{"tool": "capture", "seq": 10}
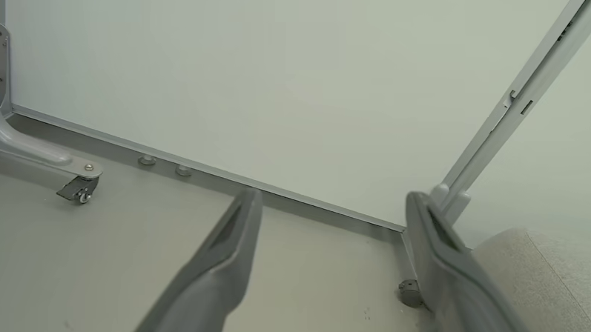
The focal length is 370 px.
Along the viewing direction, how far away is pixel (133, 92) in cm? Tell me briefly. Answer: Along the camera's viewing axis, pixel (133, 92) is 75.6 cm out.
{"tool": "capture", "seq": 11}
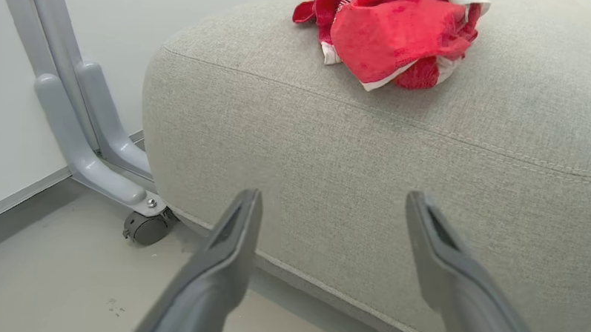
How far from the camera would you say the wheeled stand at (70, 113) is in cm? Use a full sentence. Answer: From where the picture was taken, the wheeled stand at (70, 113) is about 61.1 cm away.
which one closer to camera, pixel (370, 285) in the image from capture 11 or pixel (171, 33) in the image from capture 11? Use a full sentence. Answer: For pixel (370, 285) in the image from capture 11 versus pixel (171, 33) in the image from capture 11, closer to the camera is pixel (370, 285) in the image from capture 11.
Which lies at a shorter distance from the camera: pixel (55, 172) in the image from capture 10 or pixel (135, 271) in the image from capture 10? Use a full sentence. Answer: Out of pixel (55, 172) in the image from capture 10 and pixel (135, 271) in the image from capture 10, closest to the camera is pixel (135, 271) in the image from capture 10.
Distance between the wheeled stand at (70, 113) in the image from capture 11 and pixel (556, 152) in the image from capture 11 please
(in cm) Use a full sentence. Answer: distance from the wheeled stand at (70, 113) in the image from capture 11 to pixel (556, 152) in the image from capture 11 is roughly 66.7 cm
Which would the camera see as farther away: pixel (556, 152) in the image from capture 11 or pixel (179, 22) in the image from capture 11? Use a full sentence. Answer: Looking at pixel (556, 152) in the image from capture 11 and pixel (179, 22) in the image from capture 11, the one further back is pixel (179, 22) in the image from capture 11.
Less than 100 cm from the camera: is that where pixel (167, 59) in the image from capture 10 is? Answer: yes
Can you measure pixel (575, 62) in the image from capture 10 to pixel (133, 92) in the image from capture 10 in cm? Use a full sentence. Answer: A straight line from pixel (575, 62) in the image from capture 10 to pixel (133, 92) in the image from capture 10 would be 90.4 cm long.
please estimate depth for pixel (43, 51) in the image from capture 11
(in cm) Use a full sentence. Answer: Pixel (43, 51) in the image from capture 11 sits 56.4 cm from the camera.
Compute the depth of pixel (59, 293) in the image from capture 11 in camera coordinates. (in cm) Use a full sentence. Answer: Along the camera's viewing axis, pixel (59, 293) in the image from capture 11 is 52.8 cm out.
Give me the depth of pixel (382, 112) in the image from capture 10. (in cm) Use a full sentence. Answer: From the lens, pixel (382, 112) in the image from capture 10 is about 77.2 cm away.
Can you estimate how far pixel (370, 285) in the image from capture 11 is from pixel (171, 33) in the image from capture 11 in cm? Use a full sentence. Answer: The segment joining pixel (171, 33) in the image from capture 11 and pixel (370, 285) in the image from capture 11 has a length of 63.5 cm.
